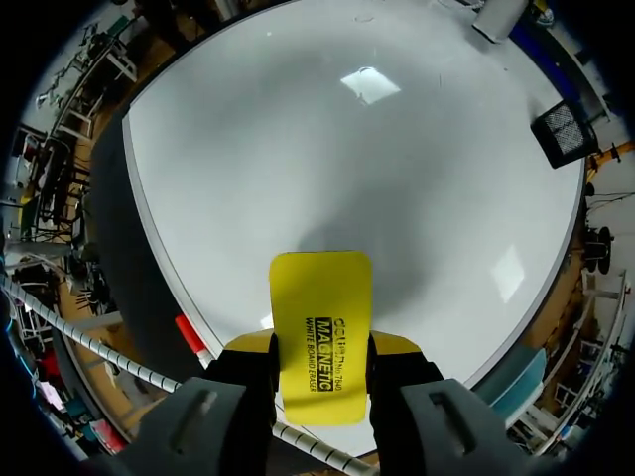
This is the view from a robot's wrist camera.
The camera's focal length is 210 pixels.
Which is closer to where the photo was taken from, the marker at column 190, row 338 or the eraser at column 319, row 328?

The eraser.

How far away does the spot at pixel column 451, row 127 sit from the point where this was shot? Say it as you would aloud.

Six inches.

Estimate the distance from the camera to the spot at pixel column 264, row 265. Say it as you would aloud.

Six inches.

How far does the camera sit from the spot at pixel column 375, row 253? Say it as you would aloud.

Six inches.

Please verify whether the lens is less than 3 inches from the spot at pixel column 177, row 162.

No.

What's the length of the vector from the spot at pixel column 464, row 89 to the spot at pixel column 288, row 381? Say it as you would aloud.

Twelve inches.

What's the distance to the spot at pixel column 349, row 316 from the camera position? Say it as you would aloud.

Four inches.

Who's farther from the camera here, the spot at pixel column 288, row 381 or the spot at pixel column 464, row 89?

The spot at pixel column 464, row 89.

